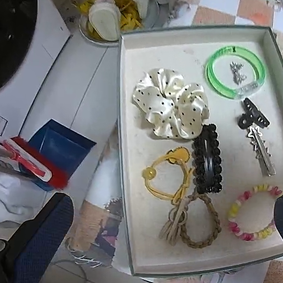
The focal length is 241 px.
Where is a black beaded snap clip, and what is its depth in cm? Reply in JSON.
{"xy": [207, 158], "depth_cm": 26.7}
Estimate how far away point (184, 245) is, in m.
0.244
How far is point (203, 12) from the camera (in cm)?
35.7
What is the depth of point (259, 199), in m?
0.258
